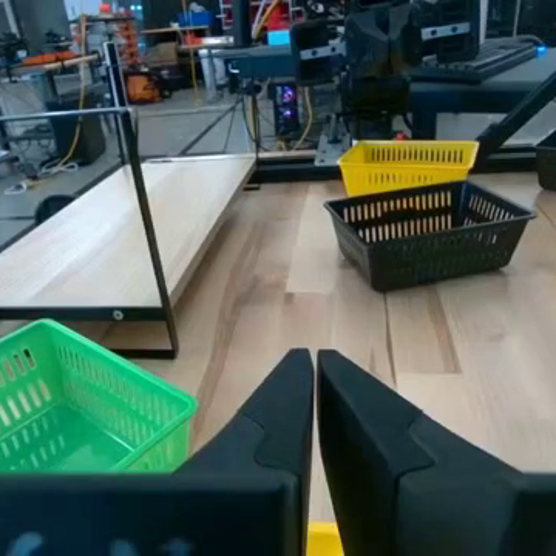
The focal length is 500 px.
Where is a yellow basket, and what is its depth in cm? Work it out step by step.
Pixel: (399, 170)
Edges: (341, 170), (476, 153)
Span in the image = √((476 − 341)² + (170 − 153)²) = 136 px
Actual span ≈ 16.7 cm
Depth = focal length × actual span / span in the image = 500 × 16.7 / 136 = 61.4 cm
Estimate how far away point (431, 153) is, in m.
0.64
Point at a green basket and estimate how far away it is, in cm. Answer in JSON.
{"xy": [42, 406], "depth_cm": 33.3}
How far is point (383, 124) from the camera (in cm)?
69.6
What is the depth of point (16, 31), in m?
3.67
